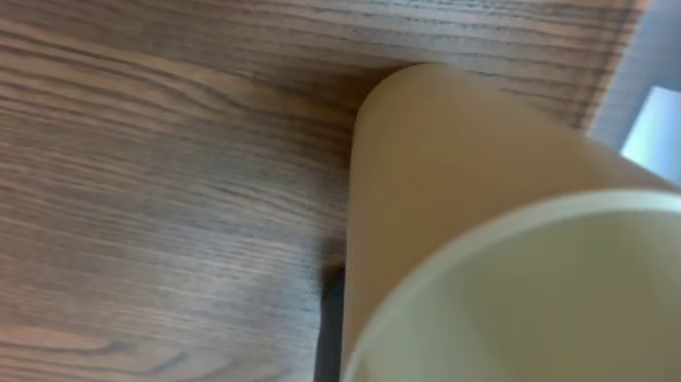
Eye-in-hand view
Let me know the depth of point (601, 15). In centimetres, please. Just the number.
22.9

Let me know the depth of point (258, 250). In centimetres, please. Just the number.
27.0

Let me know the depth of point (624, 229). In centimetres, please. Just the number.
14.3

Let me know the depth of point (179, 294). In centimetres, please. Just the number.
28.0

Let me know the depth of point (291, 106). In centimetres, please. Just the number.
24.2

